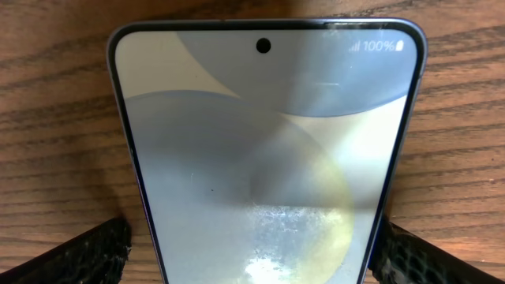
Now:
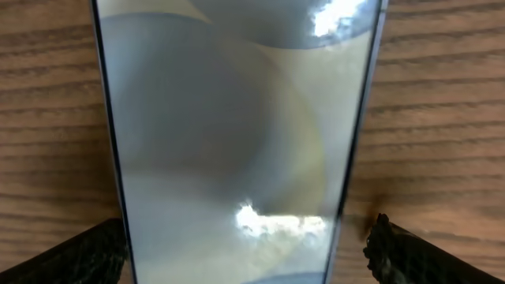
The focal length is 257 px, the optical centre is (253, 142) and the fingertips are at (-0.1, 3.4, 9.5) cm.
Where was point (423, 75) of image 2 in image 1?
[458, 122]
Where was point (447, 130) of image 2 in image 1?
[480, 172]
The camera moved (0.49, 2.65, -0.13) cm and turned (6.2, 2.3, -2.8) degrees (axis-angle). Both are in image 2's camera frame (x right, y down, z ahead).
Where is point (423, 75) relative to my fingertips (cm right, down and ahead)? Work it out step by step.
Match in image 1: (458, 122)
Lens distortion: small
Corrected for the turn = (458, 122) rotated by (-6.2, -2.3, 2.8) degrees = (442, 160)
Shift in y = 160 - 75 = 85 px
Pixels from centre = 160 - 142 = 18 px
Depth = (focal length * move down - pixels from centre * move ahead) / shift = (257 * 2.65 - 18 * (-0.13)) / 85 = (681.05 - (-2.34)) / 85 = 683.39 / 85 = 8.0 cm
Right of the camera = (x - centre x) * depth / focal length = (423 - 253) * 8.0 / 257 = 5.3 cm
Down from the camera = (y - centre y) * depth / focal length = (75 - 142) * 8.0 / 257 = -2.1 cm
Offset = (right, down, depth) - fingertips = (5.3, -2.1, 8.0) - (-0.1, 3.4, 9.5) = (5.4, -5.5, -1.5) cm
Would the fingertips close on that exact spot? no
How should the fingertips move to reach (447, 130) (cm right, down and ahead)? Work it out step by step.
Match in image 1: (480, 172)
Lens distortion: small
Corrected for the turn = (480, 172) rotated by (-6.2, -2.3, 2.8) degrees = (464, 210)
Shift in y = 210 - 130 = 80 px
Pixels from centre = 210 - 142 = 68 px
Depth = (focal length * move down - pixels from centre * move ahead) / shift = (257 * 2.65 - 68 * (-0.13)) / 80 = (681.05 - (-8.84)) / 80 = 689.89 / 80 = 8.6 cm
Right of the camera = (x - centre x) * depth / focal length = (447 - 253) * 8.6 / 257 = 6.5 cm
Down from the camera = (y - centre y) * depth / focal length = (130 - 142) * 8.6 / 257 = -0.4 cm
Offset = (right, down, depth) - fingertips = (6.5, -0.4, 8.6) - (-0.1, 3.4, 9.5) = (6.6, -3.8, -0.9) cm
Would the fingertips close on that exact spot? no
